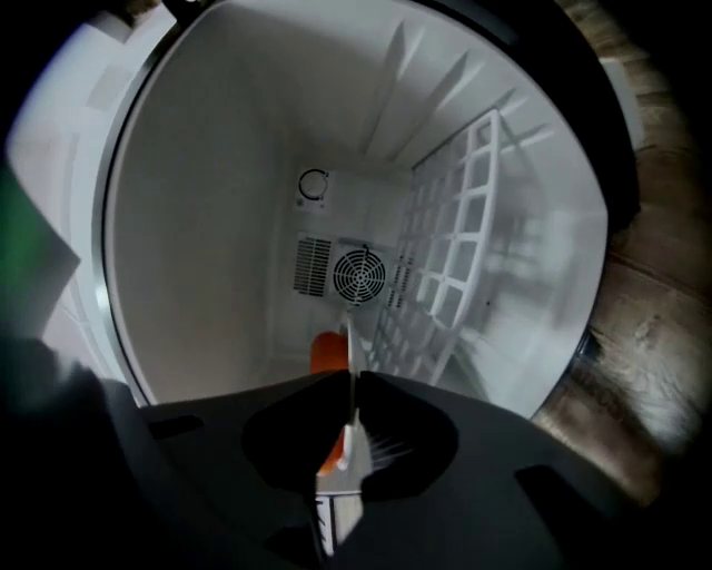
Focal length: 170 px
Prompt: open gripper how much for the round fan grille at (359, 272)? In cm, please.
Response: Maybe 7.7cm.

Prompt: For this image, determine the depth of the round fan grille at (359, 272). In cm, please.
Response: Its depth is about 24.2cm.

